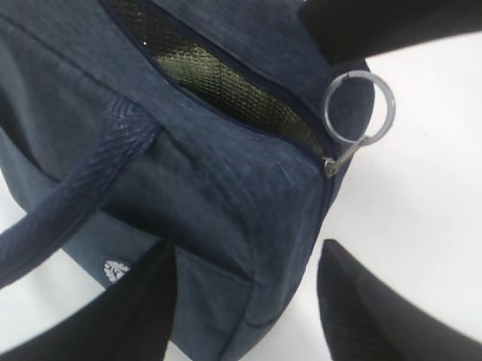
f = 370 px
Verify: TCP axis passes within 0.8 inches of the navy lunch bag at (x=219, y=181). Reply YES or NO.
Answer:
NO.
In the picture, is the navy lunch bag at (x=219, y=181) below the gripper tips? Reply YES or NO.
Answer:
NO.
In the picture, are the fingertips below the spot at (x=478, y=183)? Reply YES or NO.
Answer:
YES.
